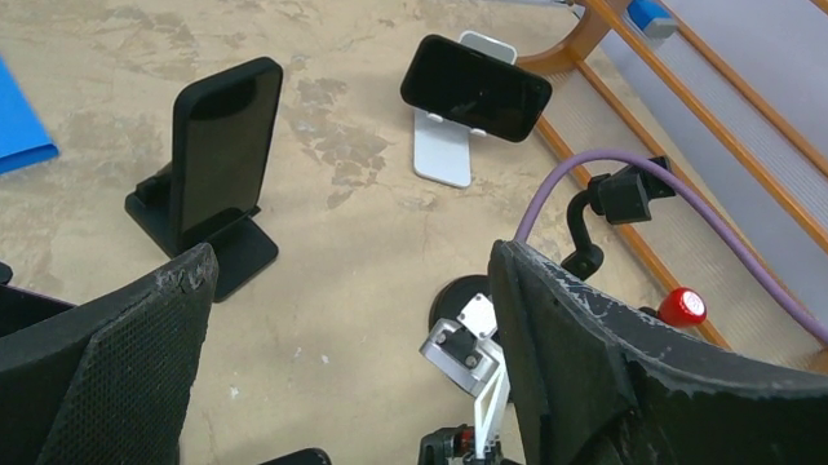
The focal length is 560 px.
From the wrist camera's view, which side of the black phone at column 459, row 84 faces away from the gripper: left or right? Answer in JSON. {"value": "right"}
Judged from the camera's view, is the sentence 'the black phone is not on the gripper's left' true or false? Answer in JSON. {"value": "true"}
